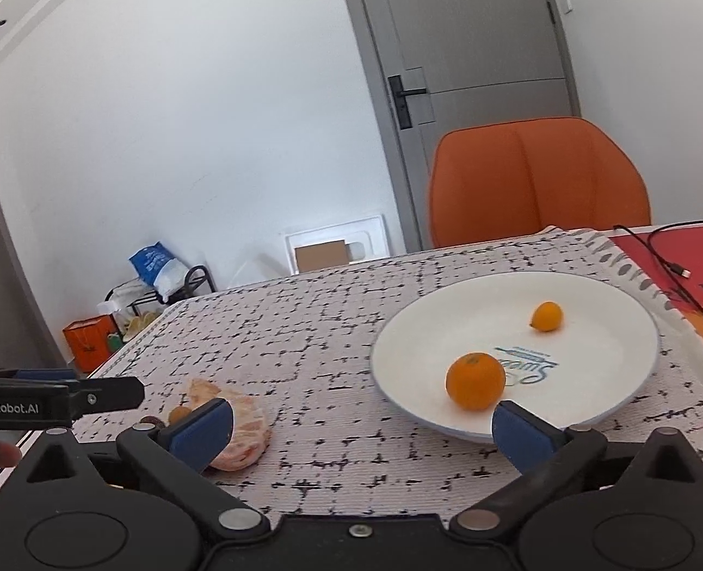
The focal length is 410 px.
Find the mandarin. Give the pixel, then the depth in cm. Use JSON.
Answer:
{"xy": [475, 382], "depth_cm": 22.9}

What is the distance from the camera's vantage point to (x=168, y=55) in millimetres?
1617

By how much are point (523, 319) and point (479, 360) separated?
0.362 feet

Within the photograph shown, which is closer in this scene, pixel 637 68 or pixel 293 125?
pixel 637 68

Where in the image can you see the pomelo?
(240,436)

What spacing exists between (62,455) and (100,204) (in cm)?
239.4

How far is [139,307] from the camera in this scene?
201.2cm

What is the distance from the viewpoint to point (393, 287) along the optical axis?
47.3 cm

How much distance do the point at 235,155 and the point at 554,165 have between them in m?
1.452

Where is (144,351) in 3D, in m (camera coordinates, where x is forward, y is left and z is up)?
(0.497, 0.282, -0.087)

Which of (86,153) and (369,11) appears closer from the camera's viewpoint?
(369,11)

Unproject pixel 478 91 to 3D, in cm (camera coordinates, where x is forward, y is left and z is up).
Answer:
(149.7, -51.9, 81.5)

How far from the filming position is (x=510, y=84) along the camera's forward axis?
1.460 meters

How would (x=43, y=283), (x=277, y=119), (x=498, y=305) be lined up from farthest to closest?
1. (x=43, y=283)
2. (x=277, y=119)
3. (x=498, y=305)

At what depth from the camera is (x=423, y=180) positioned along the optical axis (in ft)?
5.524

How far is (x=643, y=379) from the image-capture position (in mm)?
178

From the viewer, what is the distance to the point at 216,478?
24.9 centimetres

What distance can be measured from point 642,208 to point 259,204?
158.5cm

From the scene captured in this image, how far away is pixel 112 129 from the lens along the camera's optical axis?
1.796 meters
